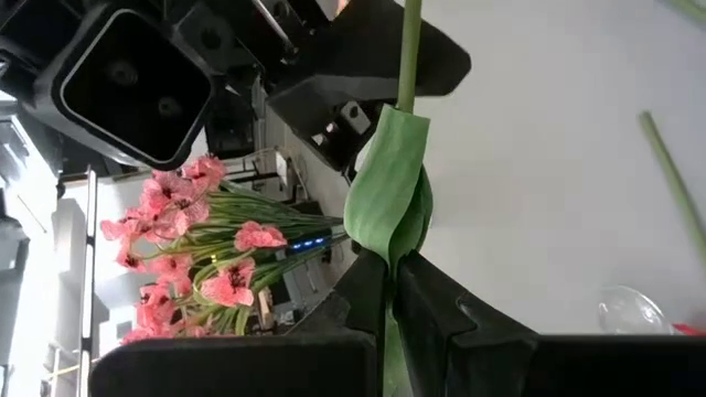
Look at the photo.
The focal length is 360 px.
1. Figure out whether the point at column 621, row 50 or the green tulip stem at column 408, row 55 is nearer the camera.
the green tulip stem at column 408, row 55
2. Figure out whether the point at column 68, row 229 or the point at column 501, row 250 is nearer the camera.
the point at column 501, row 250
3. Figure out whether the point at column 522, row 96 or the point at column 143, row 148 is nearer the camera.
the point at column 143, row 148
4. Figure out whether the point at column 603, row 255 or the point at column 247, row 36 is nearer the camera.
the point at column 247, row 36
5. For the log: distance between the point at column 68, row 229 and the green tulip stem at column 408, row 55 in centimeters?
486.9 cm
